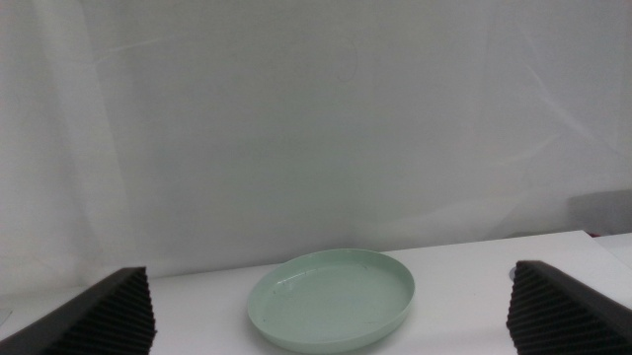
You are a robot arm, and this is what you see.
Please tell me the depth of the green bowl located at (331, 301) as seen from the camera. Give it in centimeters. 50.7 centimeters
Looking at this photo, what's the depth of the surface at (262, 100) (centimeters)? 56.3 centimeters
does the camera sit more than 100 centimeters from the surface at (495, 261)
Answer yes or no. No
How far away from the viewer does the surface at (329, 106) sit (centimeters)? 56.9 centimeters
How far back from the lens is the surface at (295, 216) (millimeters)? 615 millimeters
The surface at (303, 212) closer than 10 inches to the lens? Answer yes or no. No
